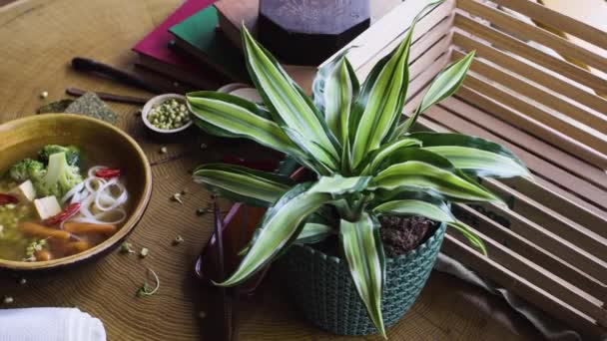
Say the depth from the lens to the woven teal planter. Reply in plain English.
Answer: Depth: 99 centimetres.
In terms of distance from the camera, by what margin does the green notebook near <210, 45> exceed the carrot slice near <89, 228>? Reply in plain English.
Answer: Around 20 centimetres deeper.
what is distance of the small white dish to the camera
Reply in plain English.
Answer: 124 centimetres from the camera.
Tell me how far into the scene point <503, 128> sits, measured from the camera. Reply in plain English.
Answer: Depth: 124 centimetres.
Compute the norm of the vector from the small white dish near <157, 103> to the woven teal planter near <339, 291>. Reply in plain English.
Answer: About 39 centimetres, straight-line.
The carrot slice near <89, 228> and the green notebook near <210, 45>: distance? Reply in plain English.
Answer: About 32 centimetres, straight-line.
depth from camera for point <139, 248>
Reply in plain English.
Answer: Roughly 113 centimetres.
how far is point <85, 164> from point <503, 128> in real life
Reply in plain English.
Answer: roughly 50 centimetres
